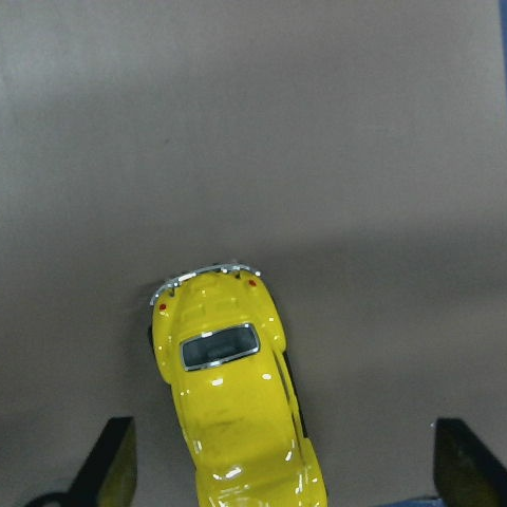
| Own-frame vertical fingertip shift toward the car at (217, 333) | Up |
